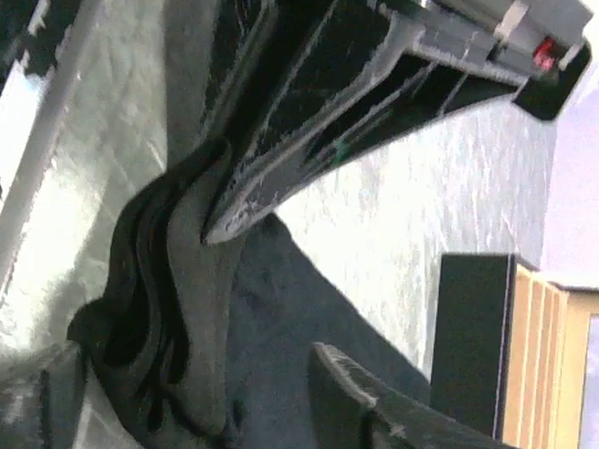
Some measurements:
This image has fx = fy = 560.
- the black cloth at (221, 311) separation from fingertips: 1.5 inches.
